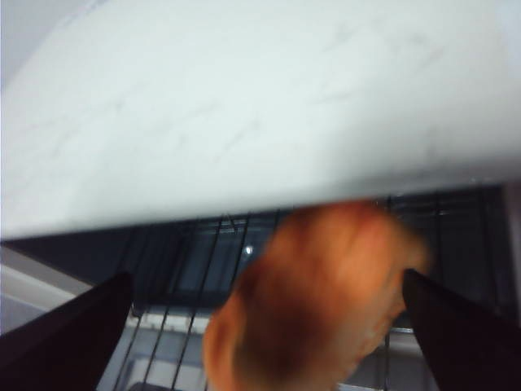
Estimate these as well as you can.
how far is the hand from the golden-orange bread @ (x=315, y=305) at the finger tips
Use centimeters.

1.7 centimeters

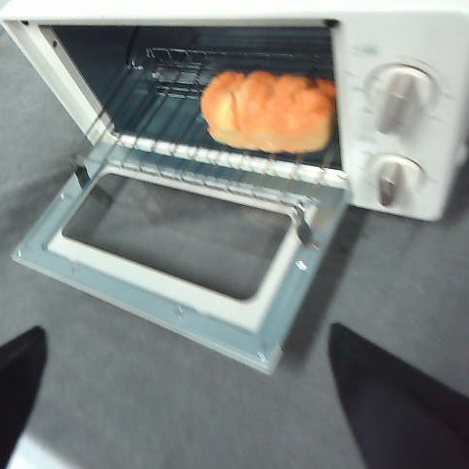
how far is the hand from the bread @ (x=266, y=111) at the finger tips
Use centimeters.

24.9 centimeters

